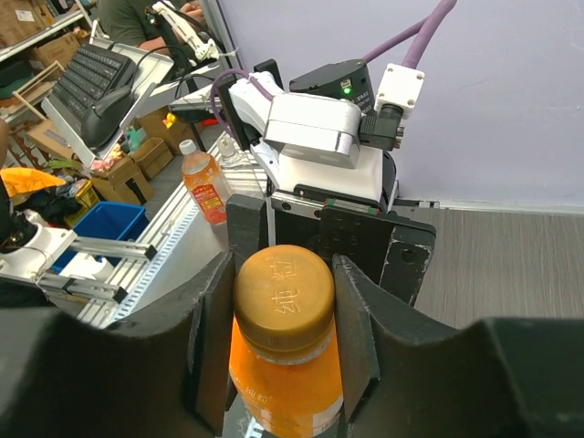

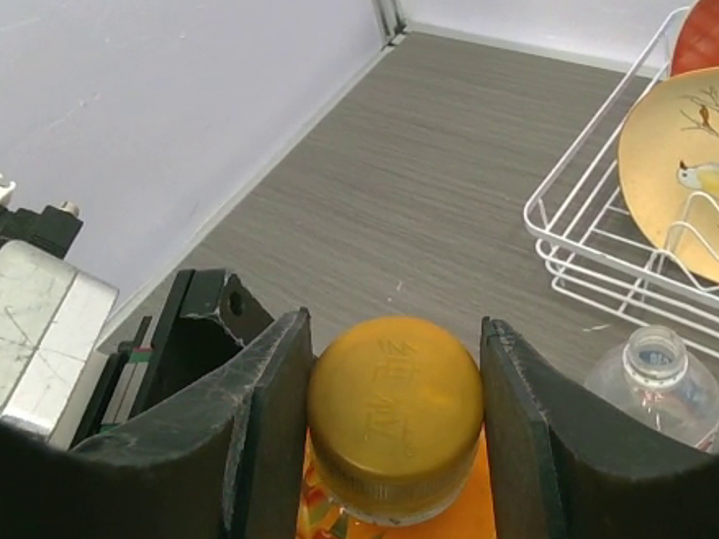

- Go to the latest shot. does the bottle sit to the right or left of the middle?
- right
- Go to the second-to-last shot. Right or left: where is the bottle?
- left
